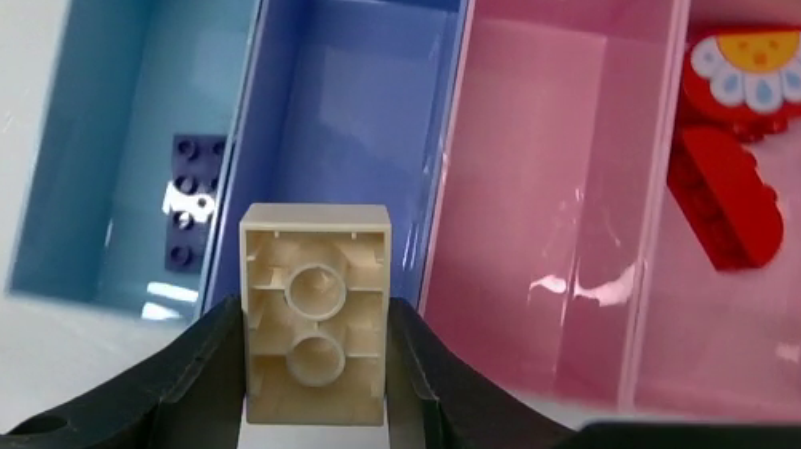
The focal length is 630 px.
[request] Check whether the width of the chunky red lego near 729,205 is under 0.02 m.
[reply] no
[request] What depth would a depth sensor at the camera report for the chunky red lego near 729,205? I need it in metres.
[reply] 0.246 m
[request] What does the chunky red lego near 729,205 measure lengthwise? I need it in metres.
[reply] 0.062 m
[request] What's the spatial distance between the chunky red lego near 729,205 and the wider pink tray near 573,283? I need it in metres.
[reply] 0.068 m
